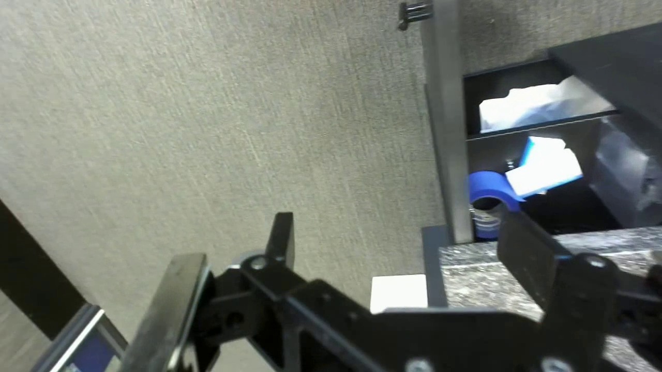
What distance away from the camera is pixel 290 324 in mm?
95

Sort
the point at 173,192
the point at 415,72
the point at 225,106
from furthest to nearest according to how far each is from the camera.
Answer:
the point at 173,192
the point at 225,106
the point at 415,72

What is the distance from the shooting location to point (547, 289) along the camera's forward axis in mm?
131

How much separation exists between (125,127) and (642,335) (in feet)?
5.17

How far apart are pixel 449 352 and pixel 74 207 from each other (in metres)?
1.97

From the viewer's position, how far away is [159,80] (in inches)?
50.82

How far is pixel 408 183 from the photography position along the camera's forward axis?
1.33 m

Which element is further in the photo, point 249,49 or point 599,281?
point 249,49

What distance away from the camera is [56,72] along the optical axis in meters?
1.33

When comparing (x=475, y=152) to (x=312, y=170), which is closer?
(x=475, y=152)

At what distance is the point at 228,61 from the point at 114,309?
1580mm

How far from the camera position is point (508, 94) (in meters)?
1.00

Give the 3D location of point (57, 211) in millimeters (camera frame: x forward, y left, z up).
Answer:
(1704, 1227, -112)

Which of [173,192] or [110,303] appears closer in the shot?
[173,192]

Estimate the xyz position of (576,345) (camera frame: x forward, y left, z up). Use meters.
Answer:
(0.075, -0.049, -0.032)

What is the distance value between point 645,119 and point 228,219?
1358 millimetres

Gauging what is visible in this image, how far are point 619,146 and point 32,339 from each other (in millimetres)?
2590

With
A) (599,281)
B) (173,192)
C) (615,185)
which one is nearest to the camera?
(599,281)

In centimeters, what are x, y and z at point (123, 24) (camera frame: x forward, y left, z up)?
(120.5, 65.7, 51.7)

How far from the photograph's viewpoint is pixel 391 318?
9.3 centimetres

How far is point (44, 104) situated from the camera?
140.7 cm

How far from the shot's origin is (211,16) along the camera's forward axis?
1.15 m

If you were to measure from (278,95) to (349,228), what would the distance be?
1.875ft
